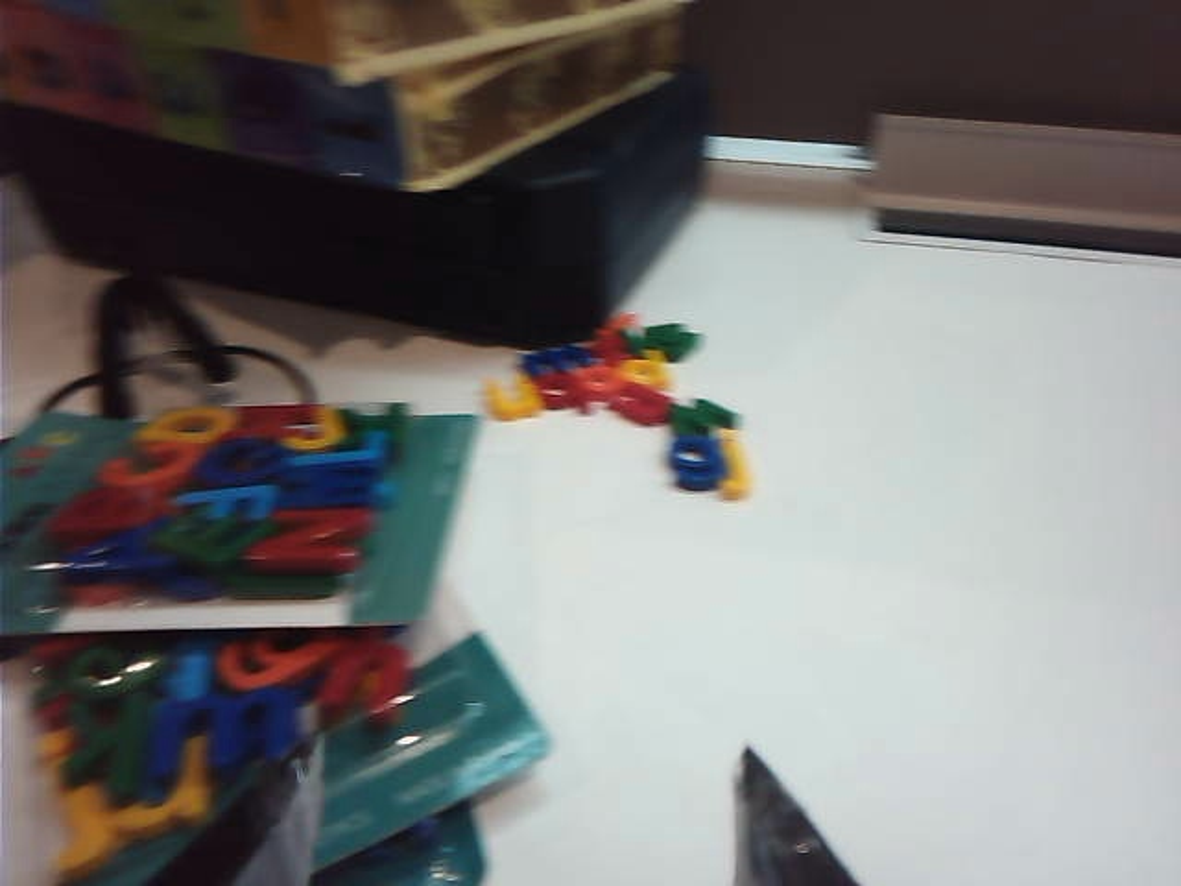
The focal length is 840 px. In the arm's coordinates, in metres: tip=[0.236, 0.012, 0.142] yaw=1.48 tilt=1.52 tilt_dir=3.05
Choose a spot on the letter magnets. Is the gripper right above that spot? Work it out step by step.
Letter magnets: at (619, 388)
Going straight down, the gripper lands: below the image
Error right in the image ~ 0.012 m
Error up in the image ~ 0.283 m
Image right, in the arm's axes = (cos(yaw), sin(yaw)) = (cos(1.48), sin(1.48)) = (0.091, 0.996)
Image up, in the arm's axes = (-sin(yaw), cos(yaw)) = (-0.996, 0.091)
Move = error right * image right + error up * image up = 0.012 * (0.091, 0.996) + 0.283 * (-0.996, 0.091) = (-0.281, 0.038) m
Target = tip + move = (0.236, 0.012) + (-0.281, 0.038) = (-0.045, 0.050) m
Length of the move = sqrt((-0.281)**2 + 0.038**2) = 0.284 m
Lined up (within 0.02 m)? 0.284 >= 0.02, so no
